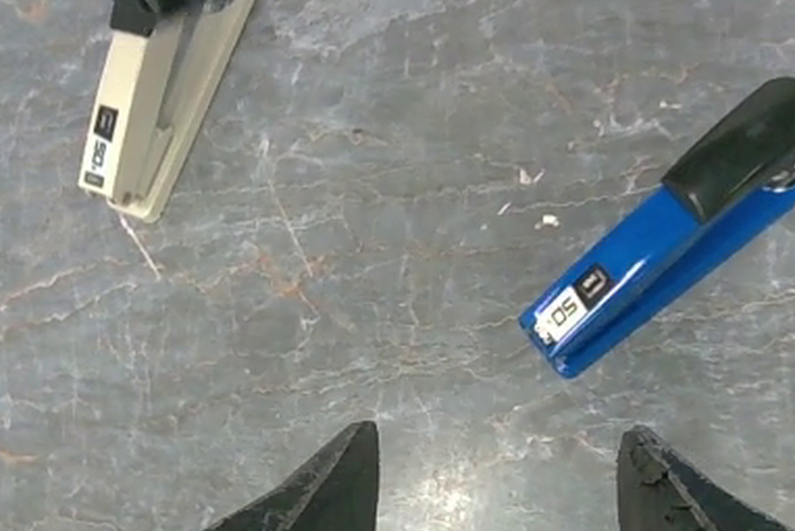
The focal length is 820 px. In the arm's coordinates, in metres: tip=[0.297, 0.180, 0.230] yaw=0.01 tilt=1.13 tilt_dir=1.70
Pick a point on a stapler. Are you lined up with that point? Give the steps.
Stapler: pixel (762, 159)
Going straight down, the gripper lands at: (625, 497)
Gap right in the image ≈ 0.064 m
Gap up in the image ≈ 0.119 m
Image right, in the arm's axes = (cos(yaw), sin(yaw)) = (cos(0.01), sin(0.01)) = (1.000, 0.010)
Image up, in the arm's axes = (-sin(yaw), cos(yaw)) = (-0.010, 1.000)
Move = gap right · image right + gap up · image up = 0.064 · (1.000, 0.010) + 0.119 · (-0.010, 1.000) = (0.063, 0.120) m
New position = tip + move = (0.297, 0.180) + (0.063, 0.120) = (0.360, 0.300) m
Length of the move = √(0.063² + 0.120²) = 0.136 m
Lined up (within 0.02 m)? 0.136 ≥ 0.02, so no
